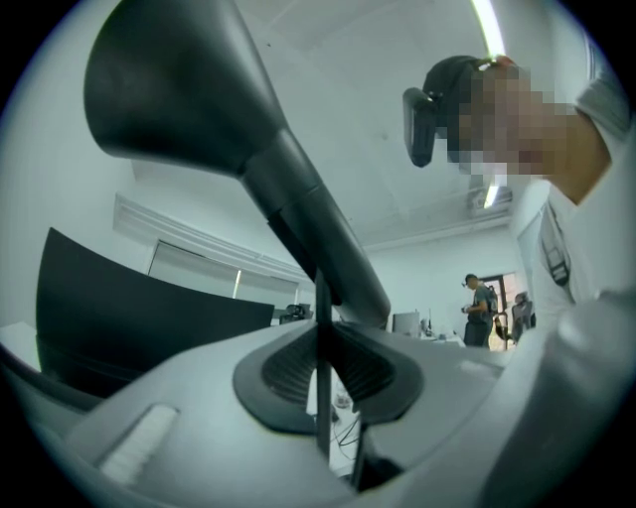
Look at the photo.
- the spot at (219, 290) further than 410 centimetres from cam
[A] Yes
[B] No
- B
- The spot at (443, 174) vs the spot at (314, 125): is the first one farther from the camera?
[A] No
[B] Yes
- B
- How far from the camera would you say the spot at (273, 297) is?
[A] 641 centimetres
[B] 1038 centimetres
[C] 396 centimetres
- C
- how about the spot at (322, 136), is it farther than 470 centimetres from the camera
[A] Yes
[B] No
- B
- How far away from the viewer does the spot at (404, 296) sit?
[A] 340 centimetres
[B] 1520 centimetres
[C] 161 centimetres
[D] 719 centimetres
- A
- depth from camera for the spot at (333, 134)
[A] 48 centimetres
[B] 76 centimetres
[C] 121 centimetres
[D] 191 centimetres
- D
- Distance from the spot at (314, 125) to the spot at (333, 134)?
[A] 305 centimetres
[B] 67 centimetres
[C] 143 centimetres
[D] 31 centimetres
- D
